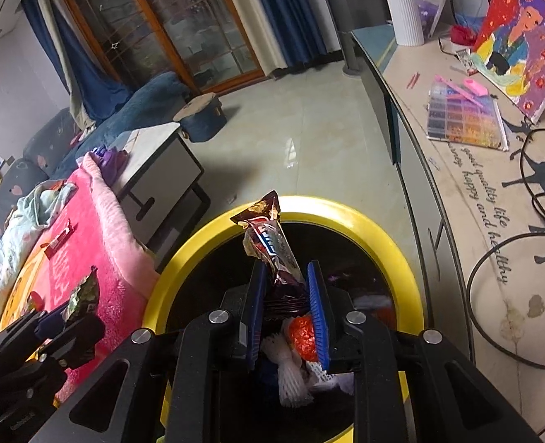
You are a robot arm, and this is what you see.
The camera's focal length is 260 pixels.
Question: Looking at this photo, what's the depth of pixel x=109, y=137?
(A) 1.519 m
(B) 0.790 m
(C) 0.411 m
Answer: A

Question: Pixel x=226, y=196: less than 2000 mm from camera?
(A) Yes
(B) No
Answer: A

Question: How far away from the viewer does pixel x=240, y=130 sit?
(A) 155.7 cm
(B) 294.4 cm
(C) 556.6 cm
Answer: A

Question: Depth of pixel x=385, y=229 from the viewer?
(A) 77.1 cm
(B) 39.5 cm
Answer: A

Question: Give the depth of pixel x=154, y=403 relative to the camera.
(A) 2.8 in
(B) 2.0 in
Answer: B

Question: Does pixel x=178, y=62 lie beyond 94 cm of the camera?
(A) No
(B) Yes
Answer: B

